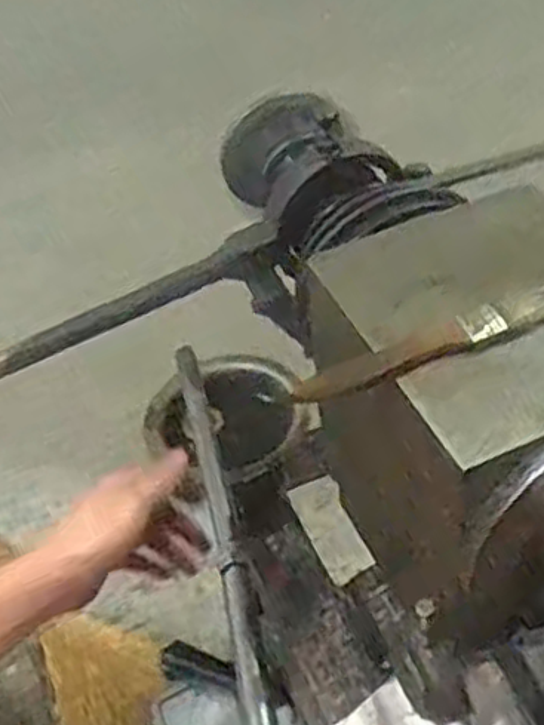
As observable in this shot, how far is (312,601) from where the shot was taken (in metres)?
0.721

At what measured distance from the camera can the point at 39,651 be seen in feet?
4.869

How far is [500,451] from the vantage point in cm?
41.6

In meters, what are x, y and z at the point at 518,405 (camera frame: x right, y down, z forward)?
(0.117, 0.020, 0.436)

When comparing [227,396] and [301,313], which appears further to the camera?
[227,396]

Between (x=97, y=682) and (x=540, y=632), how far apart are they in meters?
1.051

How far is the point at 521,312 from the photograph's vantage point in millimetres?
470

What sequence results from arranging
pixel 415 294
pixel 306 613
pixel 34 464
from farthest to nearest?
pixel 34 464 → pixel 306 613 → pixel 415 294

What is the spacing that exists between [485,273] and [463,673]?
0.746 ft

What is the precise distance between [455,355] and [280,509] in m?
0.349

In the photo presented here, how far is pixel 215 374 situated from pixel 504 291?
37.3 cm

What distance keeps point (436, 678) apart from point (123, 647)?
40.68 inches

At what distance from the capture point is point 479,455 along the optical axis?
16.55 inches

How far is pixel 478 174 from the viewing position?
0.630 metres

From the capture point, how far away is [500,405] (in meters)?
0.438

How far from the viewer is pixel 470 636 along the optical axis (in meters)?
0.535

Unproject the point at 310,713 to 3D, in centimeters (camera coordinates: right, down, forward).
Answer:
(2.8, 24.7, 68.0)

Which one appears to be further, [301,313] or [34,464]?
[34,464]

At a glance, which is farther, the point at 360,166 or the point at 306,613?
the point at 306,613

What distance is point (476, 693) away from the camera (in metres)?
0.525

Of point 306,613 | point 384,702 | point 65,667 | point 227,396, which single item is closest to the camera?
point 384,702

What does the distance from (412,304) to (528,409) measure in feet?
0.306

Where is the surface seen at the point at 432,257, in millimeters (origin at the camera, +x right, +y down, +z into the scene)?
(90, -59, 512)
